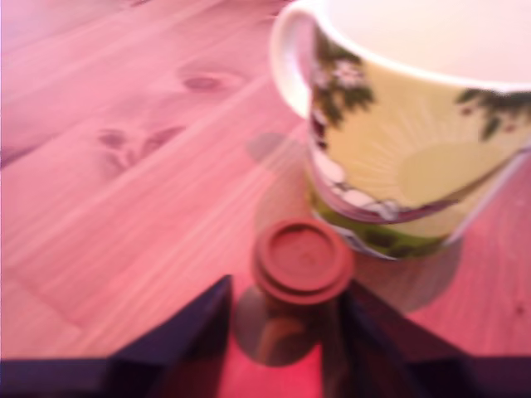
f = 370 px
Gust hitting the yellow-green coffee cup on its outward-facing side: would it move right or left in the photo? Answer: left
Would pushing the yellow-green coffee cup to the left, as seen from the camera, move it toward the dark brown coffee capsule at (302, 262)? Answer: yes
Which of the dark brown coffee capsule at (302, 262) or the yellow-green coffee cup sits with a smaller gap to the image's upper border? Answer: the yellow-green coffee cup
